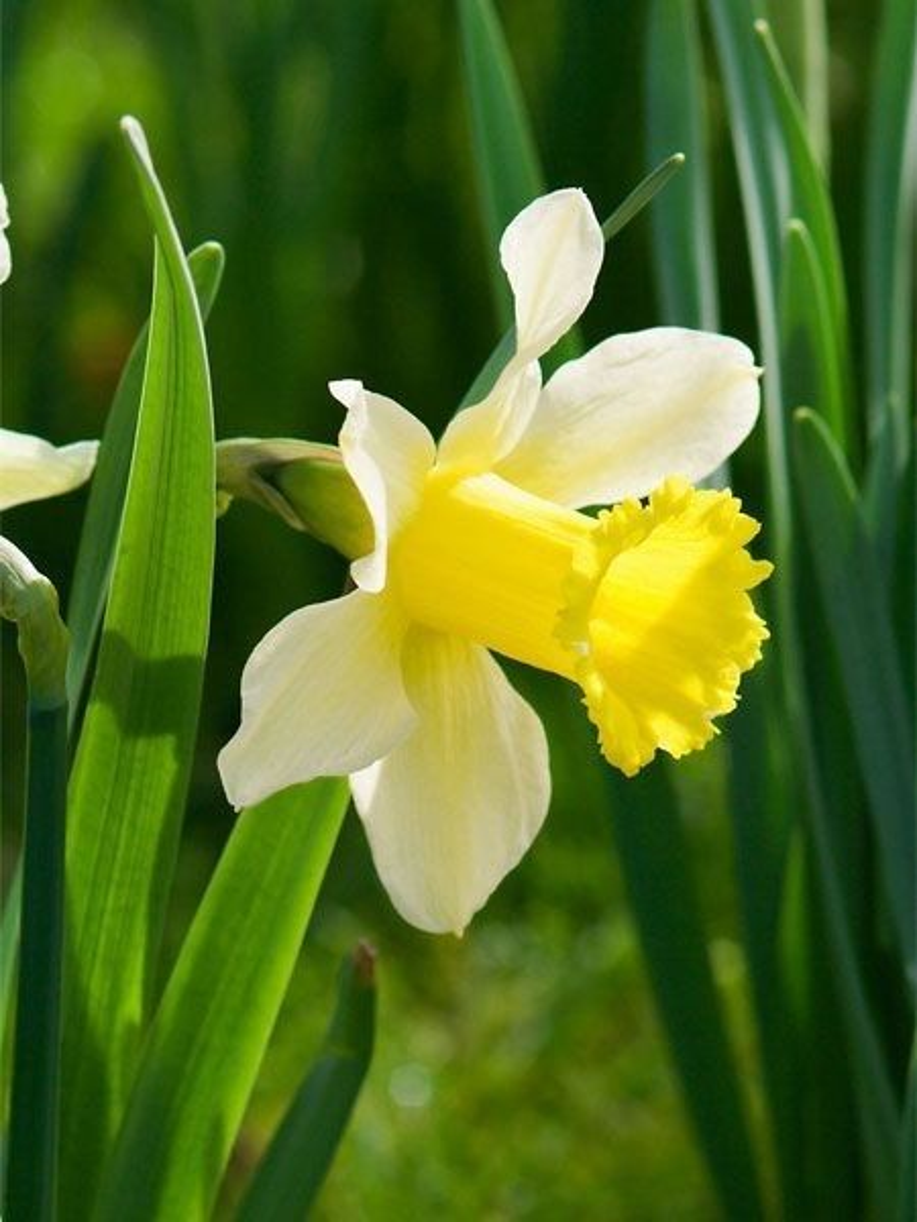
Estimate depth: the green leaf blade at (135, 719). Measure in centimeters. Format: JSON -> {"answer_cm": 34.5}
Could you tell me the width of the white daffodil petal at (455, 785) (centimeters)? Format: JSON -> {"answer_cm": 2.3}
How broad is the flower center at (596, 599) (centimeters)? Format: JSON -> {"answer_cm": 3.0}
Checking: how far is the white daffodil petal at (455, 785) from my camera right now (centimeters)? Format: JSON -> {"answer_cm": 34.1}
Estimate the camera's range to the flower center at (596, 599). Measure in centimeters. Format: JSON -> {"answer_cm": 32.4}
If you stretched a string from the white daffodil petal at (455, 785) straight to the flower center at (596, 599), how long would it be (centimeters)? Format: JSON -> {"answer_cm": 3.2}
